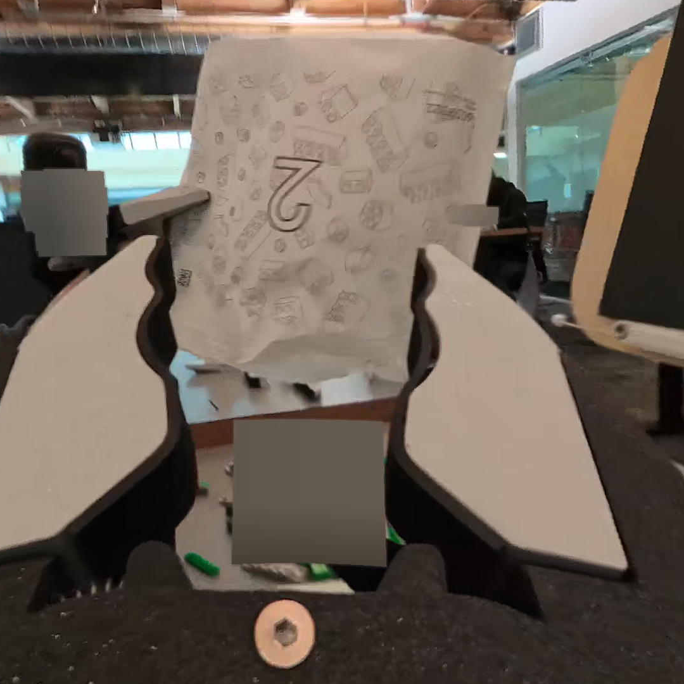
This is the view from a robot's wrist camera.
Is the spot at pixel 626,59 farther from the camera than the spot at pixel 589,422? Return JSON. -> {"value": true}
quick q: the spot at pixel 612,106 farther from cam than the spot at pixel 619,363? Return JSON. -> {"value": true}
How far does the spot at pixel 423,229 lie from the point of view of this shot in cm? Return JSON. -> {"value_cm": 24.9}
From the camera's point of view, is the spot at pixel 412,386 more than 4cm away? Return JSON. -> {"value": true}
